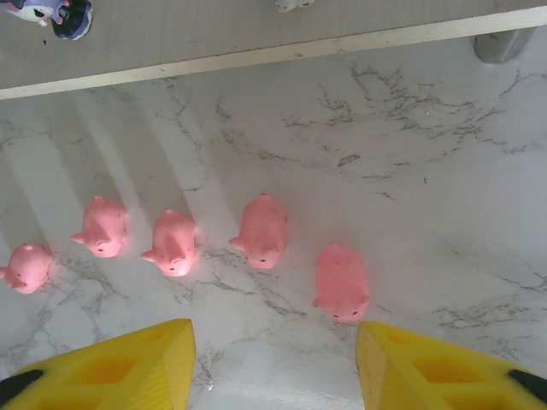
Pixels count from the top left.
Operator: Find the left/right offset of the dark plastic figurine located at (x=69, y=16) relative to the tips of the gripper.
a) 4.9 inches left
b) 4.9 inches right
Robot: a) 4.9 inches left
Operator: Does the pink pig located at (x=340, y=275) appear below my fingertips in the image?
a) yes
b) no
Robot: b) no
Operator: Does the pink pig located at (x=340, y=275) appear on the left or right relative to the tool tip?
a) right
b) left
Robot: a) right
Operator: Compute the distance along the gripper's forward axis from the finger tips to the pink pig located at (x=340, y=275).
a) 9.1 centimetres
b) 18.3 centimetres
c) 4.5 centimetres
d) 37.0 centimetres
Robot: a) 9.1 centimetres
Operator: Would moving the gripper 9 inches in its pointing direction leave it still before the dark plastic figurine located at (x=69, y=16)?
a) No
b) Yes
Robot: a) No
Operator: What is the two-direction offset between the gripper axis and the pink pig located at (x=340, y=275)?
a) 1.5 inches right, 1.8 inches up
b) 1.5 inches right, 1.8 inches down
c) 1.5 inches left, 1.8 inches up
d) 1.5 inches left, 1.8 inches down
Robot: b) 1.5 inches right, 1.8 inches down
